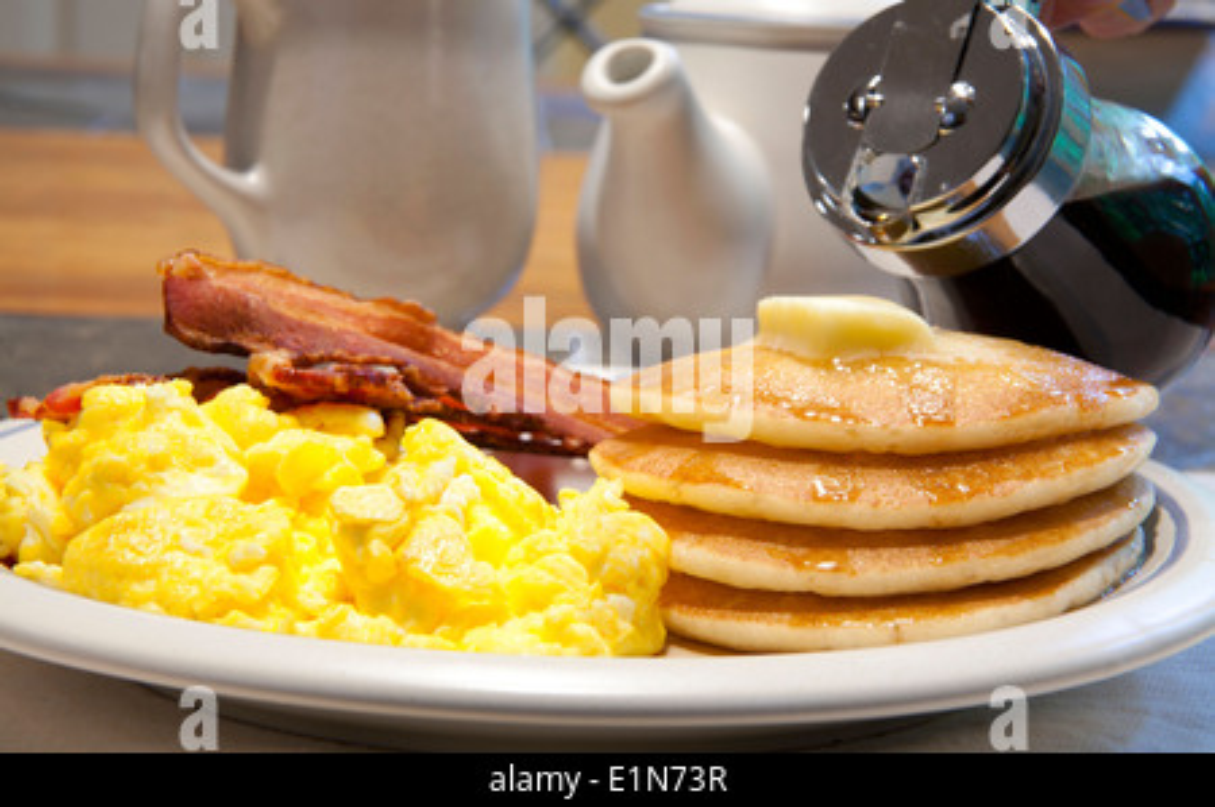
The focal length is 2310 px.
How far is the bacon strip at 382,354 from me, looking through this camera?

Roughly 0.540 meters

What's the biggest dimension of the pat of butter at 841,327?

Roughly 0.037 meters

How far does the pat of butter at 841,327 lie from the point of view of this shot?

Roughly 0.503 meters

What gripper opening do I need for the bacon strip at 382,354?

Roughly 0.025 meters

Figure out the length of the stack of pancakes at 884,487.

Roughly 0.112 meters

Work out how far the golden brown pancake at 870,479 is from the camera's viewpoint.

Roughly 0.475 meters

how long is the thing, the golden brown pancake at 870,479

Roughly 0.113 meters

